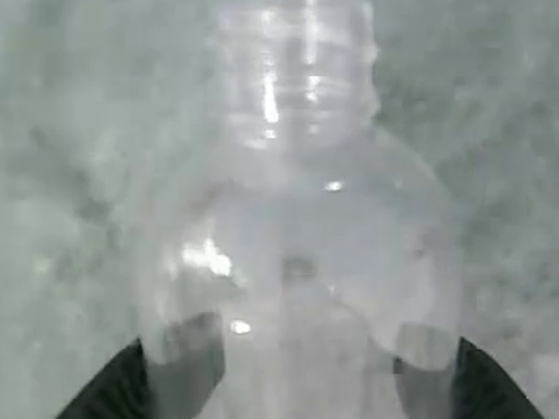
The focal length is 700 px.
Operator: Which is nearer to us in this shot, pixel <303, 100> or pixel <56, 143>?
Robot: pixel <303, 100>
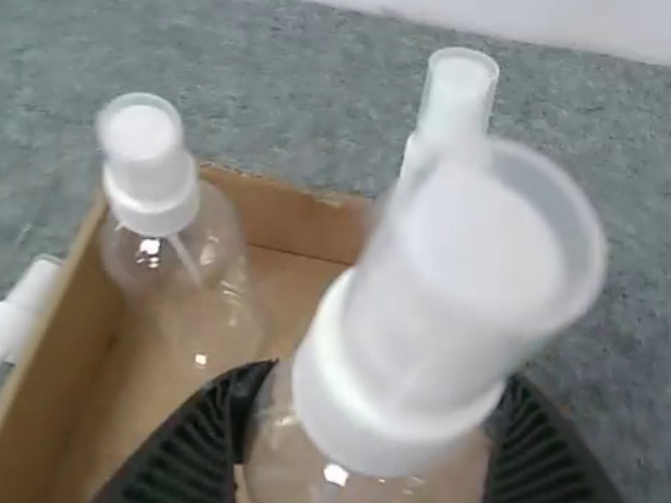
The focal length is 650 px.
Operator: Which is nearer to us in this shot, pixel <337, 391> or pixel <150, 355>?
Robot: pixel <337, 391>
